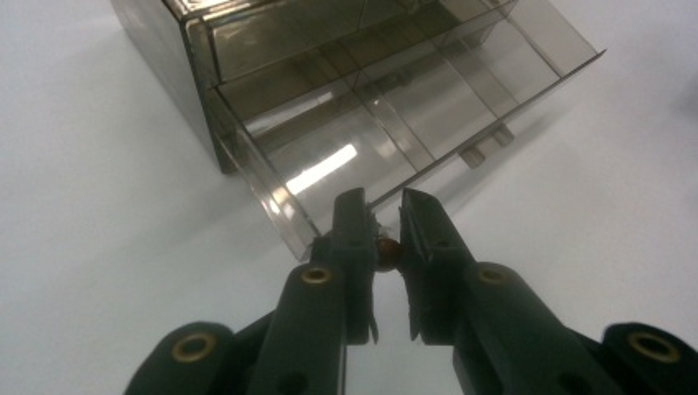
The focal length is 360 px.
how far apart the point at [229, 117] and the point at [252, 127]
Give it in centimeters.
2.5 cm
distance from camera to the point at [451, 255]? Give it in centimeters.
7.5 cm
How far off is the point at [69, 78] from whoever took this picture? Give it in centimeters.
20.9 cm
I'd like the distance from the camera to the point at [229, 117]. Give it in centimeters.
15.7 cm
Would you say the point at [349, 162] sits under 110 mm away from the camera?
no
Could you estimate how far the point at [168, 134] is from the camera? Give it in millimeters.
206 mm
